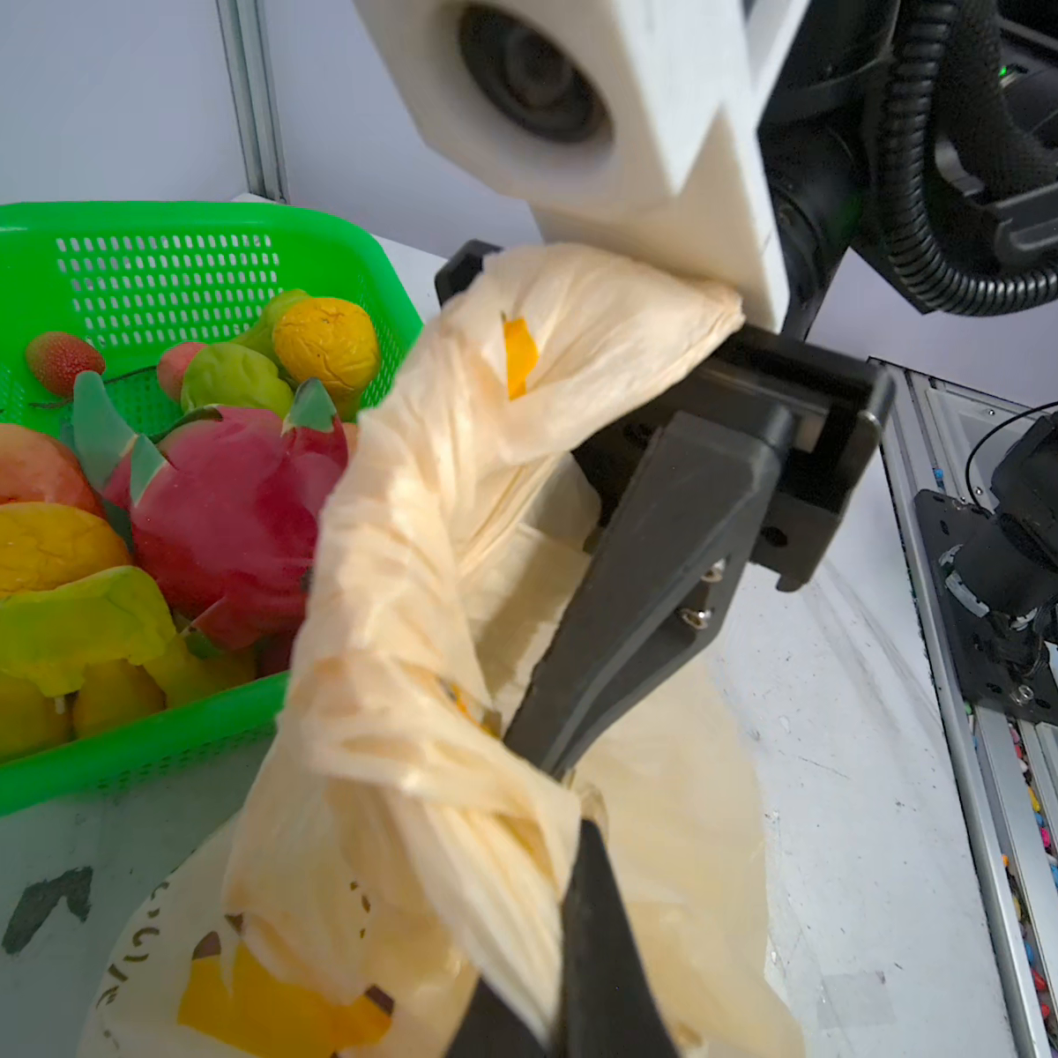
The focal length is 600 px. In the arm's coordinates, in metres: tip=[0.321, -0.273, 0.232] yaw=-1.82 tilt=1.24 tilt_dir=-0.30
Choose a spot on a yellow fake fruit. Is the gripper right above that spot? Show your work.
Yellow fake fruit: at (9, 548)
Spot straight below the gripper: (478, 1039)
Error right in the picture ≈ -0.183 m
Error up in the picture ≈ 0.111 m
Picture right, in the arm's axes = (cos(yaw), sin(yaw)) = (cos(-1.82), sin(-1.82)) = (-0.247, -0.969)
Picture up, in the arm's axes = (-sin(yaw), cos(yaw)) = (0.969, -0.247)
Move = error right × picture right + error up × picture up = -0.183 × (-0.247, -0.969) + 0.111 × (0.969, -0.247) = (0.153, 0.150) m
New position = tip + move = (0.321, -0.273) + (0.153, 0.150) = (0.474, -0.123) m
Length of the move = √(0.153² + 0.150²) = 0.214 m
Lined up (within 0.02 m)? 0.214 ≥ 0.02, so no
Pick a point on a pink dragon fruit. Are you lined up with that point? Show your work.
Pink dragon fruit: at (220, 494)
Spot straight below the gripper: (478, 1039)
Error right in the picture ≈ -0.124 m
Error up in the picture ≈ 0.143 m
Picture right, in the arm's axes = (cos(yaw), sin(yaw)) = (cos(-1.82), sin(-1.82)) = (-0.247, -0.969)
Picture up, in the arm's axes = (-sin(yaw), cos(yaw)) = (0.969, -0.247)
Move = error right × picture right + error up × picture up = -0.124 × (-0.247, -0.969) + 0.143 × (0.969, -0.247) = (0.169, 0.085) m
New position = tip + move = (0.321, -0.273) + (0.169, 0.085) = (0.490, -0.188) m
Length of the move = √(0.169² + 0.085²) = 0.189 m
Lined up (within 0.02 m)? 0.189 ≥ 0.02, so no
